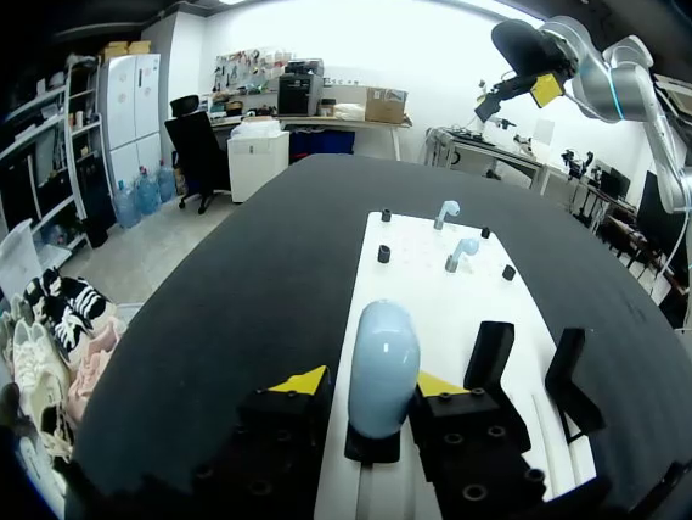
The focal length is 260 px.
Point to a white board, then give the depth in centimetres. (423, 227), 27.7 cm
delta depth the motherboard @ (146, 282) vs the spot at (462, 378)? I don't see any motherboard in this image.
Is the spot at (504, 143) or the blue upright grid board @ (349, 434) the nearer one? I can't answer that: there isn't a blue upright grid board in the photo.
